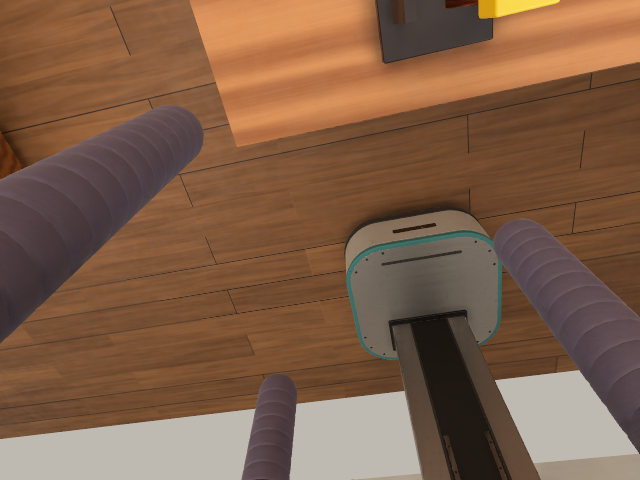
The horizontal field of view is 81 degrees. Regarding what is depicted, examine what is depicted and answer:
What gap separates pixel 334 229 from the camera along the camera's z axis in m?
1.430

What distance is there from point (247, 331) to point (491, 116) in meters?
1.292

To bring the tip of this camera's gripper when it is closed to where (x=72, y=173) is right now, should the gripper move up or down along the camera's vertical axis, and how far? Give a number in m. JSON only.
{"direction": "up", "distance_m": 0.019}

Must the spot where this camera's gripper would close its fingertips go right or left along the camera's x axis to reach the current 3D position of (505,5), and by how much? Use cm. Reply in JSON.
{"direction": "right", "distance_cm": 10.3}

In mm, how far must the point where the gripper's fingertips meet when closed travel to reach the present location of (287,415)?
63

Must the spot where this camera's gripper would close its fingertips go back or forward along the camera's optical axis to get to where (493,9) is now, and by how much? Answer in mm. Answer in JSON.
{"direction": "forward", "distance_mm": 76}

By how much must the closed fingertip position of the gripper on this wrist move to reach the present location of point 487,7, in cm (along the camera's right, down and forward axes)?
(9.8, -14.7, 8.4)

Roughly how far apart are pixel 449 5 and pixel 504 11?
0.411 feet

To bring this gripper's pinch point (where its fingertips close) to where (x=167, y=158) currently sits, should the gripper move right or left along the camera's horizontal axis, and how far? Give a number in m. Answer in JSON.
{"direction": "left", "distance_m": 0.037}

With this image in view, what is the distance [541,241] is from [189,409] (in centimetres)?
220.0

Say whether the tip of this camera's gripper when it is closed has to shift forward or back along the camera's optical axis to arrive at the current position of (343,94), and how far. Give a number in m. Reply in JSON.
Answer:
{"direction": "forward", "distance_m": 0.319}

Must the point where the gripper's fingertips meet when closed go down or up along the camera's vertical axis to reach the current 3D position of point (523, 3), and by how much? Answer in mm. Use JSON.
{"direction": "up", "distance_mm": 142}

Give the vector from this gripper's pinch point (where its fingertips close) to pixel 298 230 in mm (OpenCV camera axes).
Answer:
(-84, -45, 1296)

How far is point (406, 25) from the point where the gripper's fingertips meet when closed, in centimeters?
37.0

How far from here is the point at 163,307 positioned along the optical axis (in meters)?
1.641

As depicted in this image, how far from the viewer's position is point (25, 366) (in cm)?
184.9

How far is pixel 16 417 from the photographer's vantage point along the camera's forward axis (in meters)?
2.049

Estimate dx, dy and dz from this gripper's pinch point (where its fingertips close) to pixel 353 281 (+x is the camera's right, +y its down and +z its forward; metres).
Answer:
(0.108, 0.128, 1.090)

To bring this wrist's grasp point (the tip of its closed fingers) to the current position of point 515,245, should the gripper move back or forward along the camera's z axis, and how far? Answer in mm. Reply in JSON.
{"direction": "back", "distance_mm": 26}

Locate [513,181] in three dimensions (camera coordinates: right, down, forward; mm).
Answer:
(679, -205, 1318)
